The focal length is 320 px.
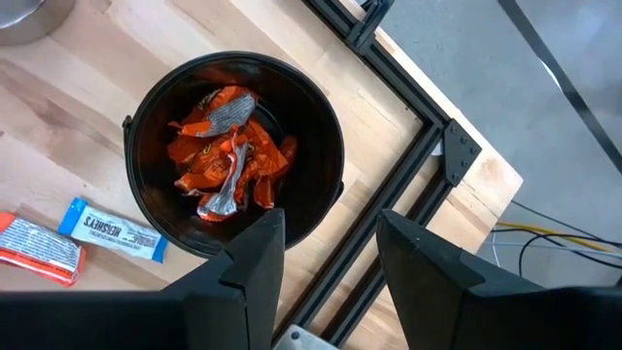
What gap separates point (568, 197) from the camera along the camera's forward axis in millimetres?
1707

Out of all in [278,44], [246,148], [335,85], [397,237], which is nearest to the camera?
[397,237]

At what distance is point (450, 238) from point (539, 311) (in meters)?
0.420

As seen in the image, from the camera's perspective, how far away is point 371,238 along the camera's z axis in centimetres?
38.8

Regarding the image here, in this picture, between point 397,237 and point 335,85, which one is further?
point 335,85

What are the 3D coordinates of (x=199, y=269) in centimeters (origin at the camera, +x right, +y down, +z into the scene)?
(-2.3, 2.0, 6.6)

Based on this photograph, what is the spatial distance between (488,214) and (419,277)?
0.430 m

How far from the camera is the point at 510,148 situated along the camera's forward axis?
1.541 m

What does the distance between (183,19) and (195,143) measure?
5.00 inches

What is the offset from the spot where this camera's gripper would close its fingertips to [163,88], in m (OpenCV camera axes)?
(-0.101, -0.071, 0.088)

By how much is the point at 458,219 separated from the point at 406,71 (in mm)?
211

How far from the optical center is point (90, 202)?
0.293 m

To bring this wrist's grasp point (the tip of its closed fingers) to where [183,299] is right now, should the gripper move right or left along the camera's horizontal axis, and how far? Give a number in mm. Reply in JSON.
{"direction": "left", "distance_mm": 25}

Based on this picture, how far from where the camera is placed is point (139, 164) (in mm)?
207

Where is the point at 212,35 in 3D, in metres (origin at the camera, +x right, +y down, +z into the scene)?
(-0.094, -0.134, 0.307)

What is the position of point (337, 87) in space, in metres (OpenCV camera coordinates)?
(0.032, -0.094, 0.351)

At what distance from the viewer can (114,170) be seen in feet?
0.971

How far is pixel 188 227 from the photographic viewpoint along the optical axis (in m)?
0.239

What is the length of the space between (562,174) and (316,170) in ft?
6.384

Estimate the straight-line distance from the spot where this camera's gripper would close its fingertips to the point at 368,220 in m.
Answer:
0.264

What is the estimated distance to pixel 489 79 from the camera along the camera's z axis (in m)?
1.459

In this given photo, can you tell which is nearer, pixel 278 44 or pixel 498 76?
pixel 278 44

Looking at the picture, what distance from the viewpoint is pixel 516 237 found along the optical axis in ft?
4.525

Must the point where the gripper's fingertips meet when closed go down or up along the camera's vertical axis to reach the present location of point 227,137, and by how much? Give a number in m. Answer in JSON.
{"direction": "up", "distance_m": 0.047}

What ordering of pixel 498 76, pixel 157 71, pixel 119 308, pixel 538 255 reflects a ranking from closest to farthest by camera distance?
pixel 119 308, pixel 157 71, pixel 498 76, pixel 538 255

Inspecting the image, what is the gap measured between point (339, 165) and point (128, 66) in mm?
216

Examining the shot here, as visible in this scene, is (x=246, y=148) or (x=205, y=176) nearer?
(x=205, y=176)
